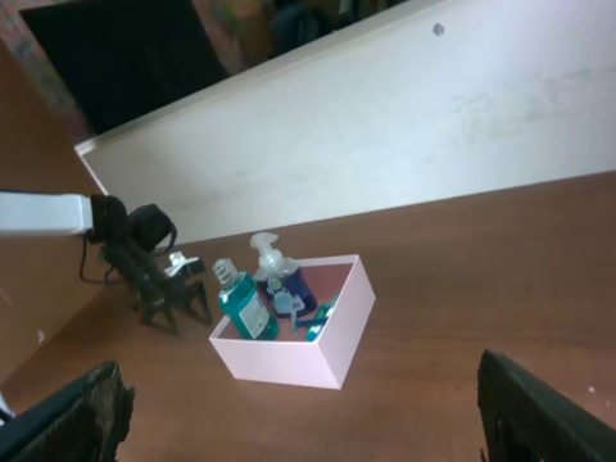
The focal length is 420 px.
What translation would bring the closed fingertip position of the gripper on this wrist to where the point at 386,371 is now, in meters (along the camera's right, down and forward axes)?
(0.112, 0.155, 0.475)

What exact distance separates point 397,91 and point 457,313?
451 mm

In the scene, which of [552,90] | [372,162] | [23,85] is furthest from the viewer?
[23,85]

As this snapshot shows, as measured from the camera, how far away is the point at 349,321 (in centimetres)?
61.8

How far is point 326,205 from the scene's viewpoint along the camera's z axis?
1030 millimetres

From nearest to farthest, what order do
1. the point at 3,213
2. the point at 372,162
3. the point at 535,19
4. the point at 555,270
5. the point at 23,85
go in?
the point at 3,213 < the point at 555,270 < the point at 535,19 < the point at 372,162 < the point at 23,85

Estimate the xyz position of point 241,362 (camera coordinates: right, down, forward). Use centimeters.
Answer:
(-10.1, 20.0, 62.9)

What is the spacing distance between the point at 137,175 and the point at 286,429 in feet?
3.00

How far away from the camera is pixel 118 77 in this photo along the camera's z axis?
1.20 meters

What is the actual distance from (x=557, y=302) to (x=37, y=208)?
706 millimetres

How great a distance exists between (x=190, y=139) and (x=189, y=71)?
20.3 centimetres

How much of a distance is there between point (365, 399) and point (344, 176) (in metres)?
0.55

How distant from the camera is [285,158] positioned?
99.9 centimetres

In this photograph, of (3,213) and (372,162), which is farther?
(372,162)

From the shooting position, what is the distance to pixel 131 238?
0.68 meters

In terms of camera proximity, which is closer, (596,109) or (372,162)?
(596,109)

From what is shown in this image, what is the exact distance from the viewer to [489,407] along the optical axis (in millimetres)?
93

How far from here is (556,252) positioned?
646mm

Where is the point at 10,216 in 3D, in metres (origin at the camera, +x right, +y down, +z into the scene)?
(-0.383, -0.019, 0.510)

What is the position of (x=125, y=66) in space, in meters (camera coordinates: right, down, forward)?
(-0.533, -0.481, 1.176)

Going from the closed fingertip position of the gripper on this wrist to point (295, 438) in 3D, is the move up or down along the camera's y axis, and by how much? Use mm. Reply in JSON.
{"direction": "down", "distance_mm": 230}

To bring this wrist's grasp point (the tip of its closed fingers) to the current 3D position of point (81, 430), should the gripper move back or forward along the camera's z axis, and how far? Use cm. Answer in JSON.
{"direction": "back", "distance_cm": 1.8}

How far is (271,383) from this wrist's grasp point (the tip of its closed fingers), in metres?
0.57

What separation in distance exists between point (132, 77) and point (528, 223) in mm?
1090

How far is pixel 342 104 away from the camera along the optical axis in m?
0.88

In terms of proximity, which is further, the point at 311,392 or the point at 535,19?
the point at 535,19

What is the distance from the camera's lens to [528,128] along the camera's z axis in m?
0.78
